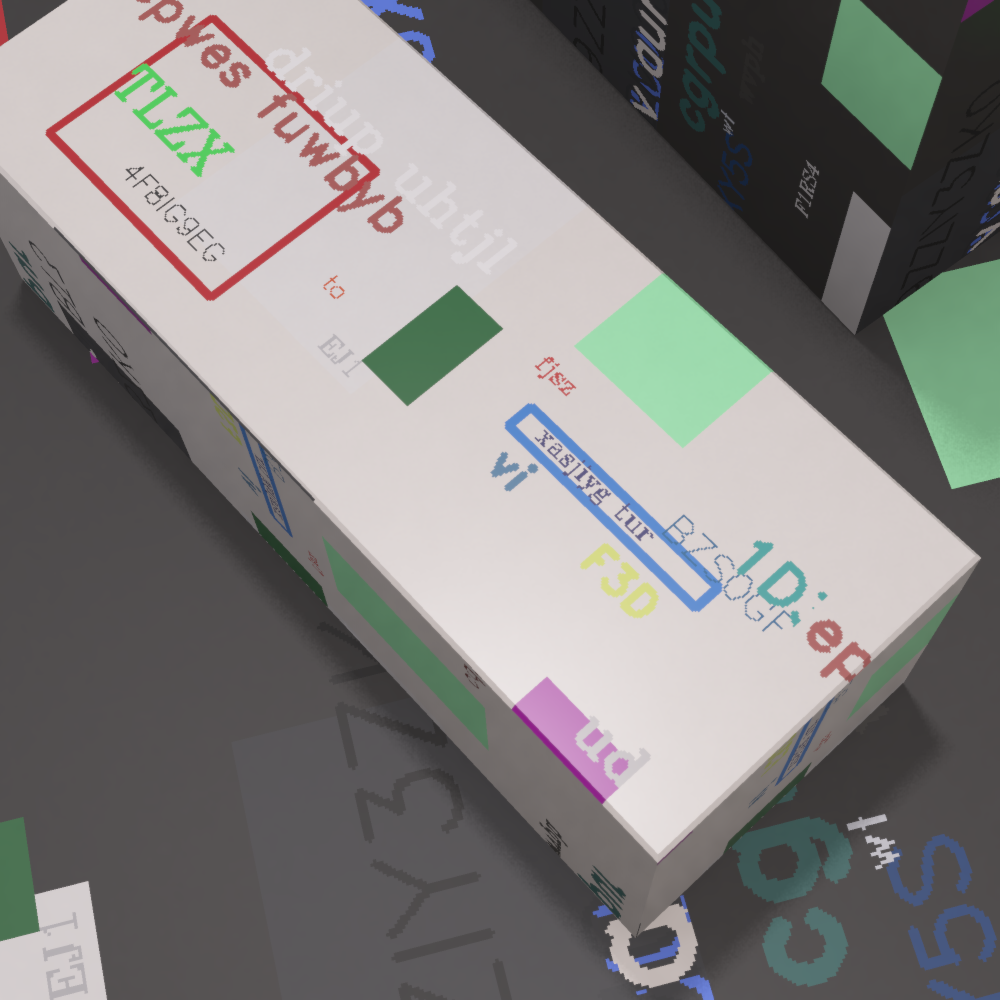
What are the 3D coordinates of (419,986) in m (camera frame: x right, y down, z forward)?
(-0.015, 0.089, 0.320)

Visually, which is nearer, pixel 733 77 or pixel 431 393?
pixel 431 393

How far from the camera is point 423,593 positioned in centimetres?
28.0

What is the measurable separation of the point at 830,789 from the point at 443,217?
0.427ft

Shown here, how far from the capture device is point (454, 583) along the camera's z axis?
0.28m

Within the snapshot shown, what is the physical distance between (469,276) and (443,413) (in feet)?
0.09

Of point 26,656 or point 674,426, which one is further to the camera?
point 26,656

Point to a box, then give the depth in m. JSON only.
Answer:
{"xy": [469, 419], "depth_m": 0.292}

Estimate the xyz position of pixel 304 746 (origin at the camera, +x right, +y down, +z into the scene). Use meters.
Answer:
(-0.038, 0.048, 0.338)

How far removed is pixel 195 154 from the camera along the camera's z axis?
0.32m

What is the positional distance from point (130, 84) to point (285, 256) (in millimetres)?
48

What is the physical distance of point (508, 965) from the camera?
0.32m

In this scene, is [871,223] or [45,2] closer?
[871,223]

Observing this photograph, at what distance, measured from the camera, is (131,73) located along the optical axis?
1.058 feet

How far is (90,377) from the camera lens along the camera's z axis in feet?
1.22

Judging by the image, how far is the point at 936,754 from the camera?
33.5 cm

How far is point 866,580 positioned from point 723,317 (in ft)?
0.36

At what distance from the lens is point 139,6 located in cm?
32.9
